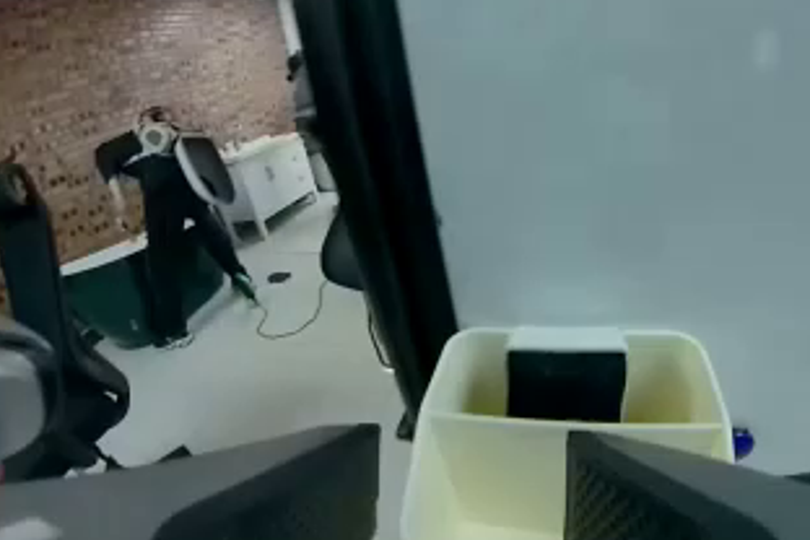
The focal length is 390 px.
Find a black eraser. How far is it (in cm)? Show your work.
Position in the image: (567, 375)
Endpoints: (507, 375), (626, 375)
Span in the image = 626 - 507 = 119 px
True span ≈ 5.7 cm
Depth = focal length · true span / span in the image = 390 · 5.7 / 119 = 18.7 cm
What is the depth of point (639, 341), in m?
0.183
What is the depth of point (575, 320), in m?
0.192
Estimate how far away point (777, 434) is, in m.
0.200
